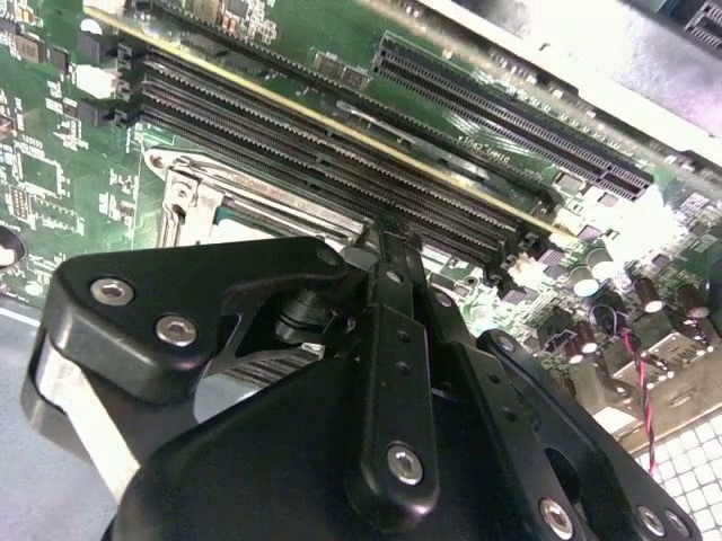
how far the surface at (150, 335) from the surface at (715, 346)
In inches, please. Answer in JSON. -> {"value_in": 7.3}
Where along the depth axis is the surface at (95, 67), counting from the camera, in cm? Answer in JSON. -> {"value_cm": 12.8}
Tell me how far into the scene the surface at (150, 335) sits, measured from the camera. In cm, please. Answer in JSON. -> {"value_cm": 6.6}
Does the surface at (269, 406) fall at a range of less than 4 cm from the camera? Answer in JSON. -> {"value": false}
